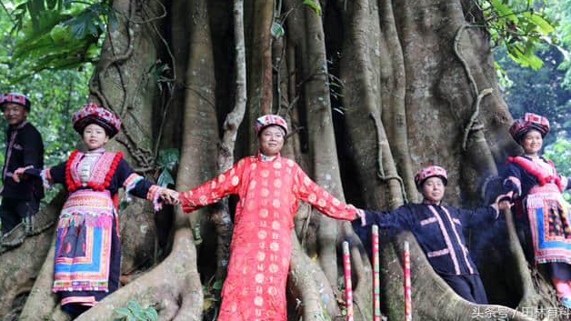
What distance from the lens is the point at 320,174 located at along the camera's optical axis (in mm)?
4734

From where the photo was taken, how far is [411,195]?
196 inches

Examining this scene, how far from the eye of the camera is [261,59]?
4905 millimetres

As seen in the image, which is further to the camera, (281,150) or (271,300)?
(281,150)

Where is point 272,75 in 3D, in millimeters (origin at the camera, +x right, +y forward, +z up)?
(-119, 5061, 770)

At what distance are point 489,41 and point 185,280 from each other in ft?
14.2

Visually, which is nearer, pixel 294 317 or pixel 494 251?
pixel 294 317

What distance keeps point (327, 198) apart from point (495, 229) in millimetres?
1617

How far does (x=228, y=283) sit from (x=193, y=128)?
1686 millimetres

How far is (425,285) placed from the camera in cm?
422

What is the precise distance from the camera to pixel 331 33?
239 inches

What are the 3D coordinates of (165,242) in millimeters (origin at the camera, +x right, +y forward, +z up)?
(-1022, 4775, -695)

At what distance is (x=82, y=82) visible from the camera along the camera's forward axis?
10.4m

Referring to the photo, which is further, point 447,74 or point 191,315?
point 447,74

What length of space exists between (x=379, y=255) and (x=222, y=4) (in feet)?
10.2

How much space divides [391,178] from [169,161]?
192cm

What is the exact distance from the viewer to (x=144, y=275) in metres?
3.86

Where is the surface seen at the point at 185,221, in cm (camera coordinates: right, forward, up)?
(-76, 427, -46)

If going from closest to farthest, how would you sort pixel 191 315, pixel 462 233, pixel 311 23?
pixel 191 315 → pixel 462 233 → pixel 311 23

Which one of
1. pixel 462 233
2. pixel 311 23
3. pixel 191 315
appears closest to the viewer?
pixel 191 315

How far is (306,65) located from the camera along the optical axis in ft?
17.3

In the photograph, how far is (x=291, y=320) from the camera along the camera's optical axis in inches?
156

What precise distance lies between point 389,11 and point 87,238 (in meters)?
3.97
